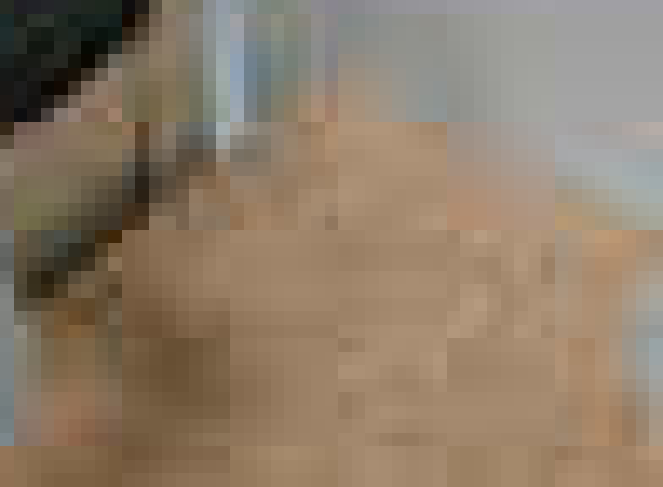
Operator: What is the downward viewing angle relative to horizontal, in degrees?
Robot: about 44 deg
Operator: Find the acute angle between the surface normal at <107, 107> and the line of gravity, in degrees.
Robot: about 87 deg
